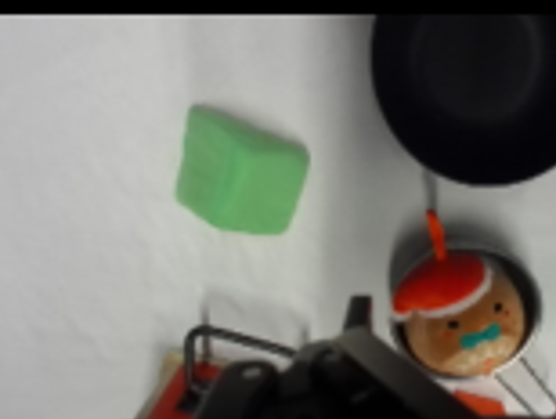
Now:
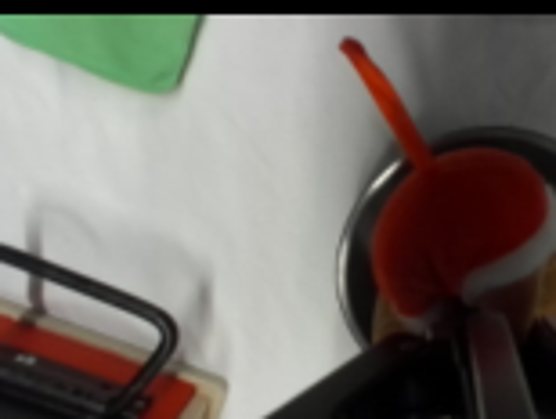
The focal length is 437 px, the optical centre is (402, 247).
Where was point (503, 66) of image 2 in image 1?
[466, 198]
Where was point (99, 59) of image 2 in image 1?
[255, 226]
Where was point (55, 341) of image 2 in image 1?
[224, 371]
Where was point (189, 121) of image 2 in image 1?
[293, 242]
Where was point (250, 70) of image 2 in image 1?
[327, 213]
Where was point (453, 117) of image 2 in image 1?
[441, 226]
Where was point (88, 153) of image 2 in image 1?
[236, 265]
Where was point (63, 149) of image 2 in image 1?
[221, 264]
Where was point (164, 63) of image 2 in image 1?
[283, 219]
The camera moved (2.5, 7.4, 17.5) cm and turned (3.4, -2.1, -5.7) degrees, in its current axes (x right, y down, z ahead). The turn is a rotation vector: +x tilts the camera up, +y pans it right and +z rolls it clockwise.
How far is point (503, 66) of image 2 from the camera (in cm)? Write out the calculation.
Same point in image 1: (466, 198)
Lens distortion: small
With the camera's turn undone = (466, 198) rotated by (-3.4, 2.1, 5.7) degrees = (485, 231)
Shift in y = 231 - 66 = 165 px
Pixels from centre = 231 - 247 = -16 px
Depth = (focal length * move down - pixels from centre * move ahead) / shift = (437 * 7.4 - (-16) * 17.5) / 165 = (3233.8 - (-280)) / 165 = 3513.8 / 165 = 21.3 cm
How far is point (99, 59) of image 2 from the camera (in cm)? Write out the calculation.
Same point in image 1: (255, 226)
Lens distortion: small
With the camera's turn undone = (255, 226) rotated by (-3.4, 2.1, 5.7) degrees = (274, 238)
Shift in y = 238 - 59 = 179 px
Pixels from centre = 238 - 247 = -9 px
Depth = (focal length * move down - pixels from centre * move ahead) / shift = (437 * 7.4 - (-9) * 17.5) / 179 = (3233.8 - (-157.5)) / 179 = 3391.3 / 179 = 18.9 cm
